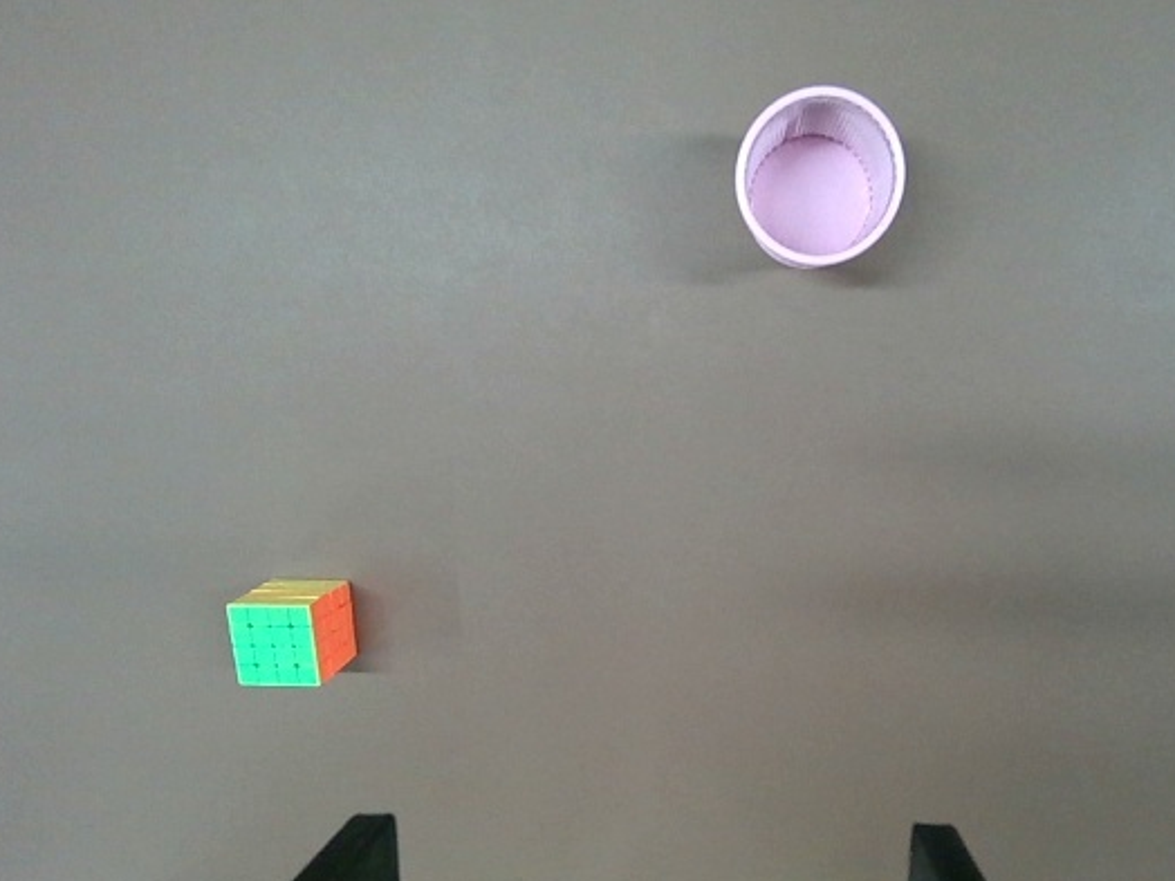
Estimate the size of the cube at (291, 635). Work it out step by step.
Actual size ~ 7.8 cm
Opposite edges: (291, 579), (291, 684)
Apparent size = 684 - 579 = 105 px
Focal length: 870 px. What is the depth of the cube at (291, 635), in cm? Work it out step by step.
Depth = focal length * actual size / apparent size = 870 * 7.8 / 105 = 64.6 cm
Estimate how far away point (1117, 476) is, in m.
0.588
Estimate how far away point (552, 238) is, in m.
0.569
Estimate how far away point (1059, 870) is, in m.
0.668
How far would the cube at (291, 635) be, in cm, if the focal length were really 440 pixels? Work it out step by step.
Depth = focal length * actual size / apparent size = 440 * 7.8 / 105 = 32.7 cm
